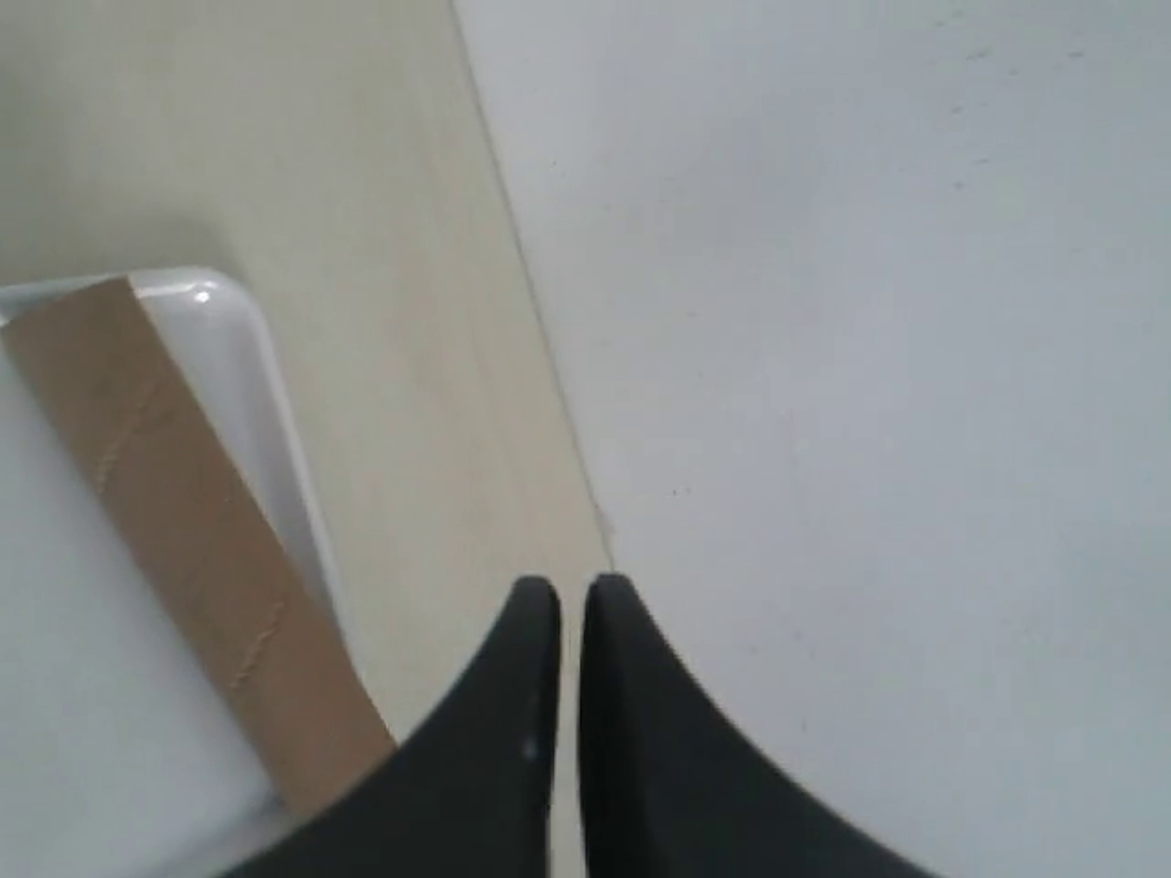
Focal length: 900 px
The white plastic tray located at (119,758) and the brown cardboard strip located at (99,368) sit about 0.155 m from each other.
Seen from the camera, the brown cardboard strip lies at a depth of 0.341 m.
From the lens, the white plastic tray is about 0.361 m away.
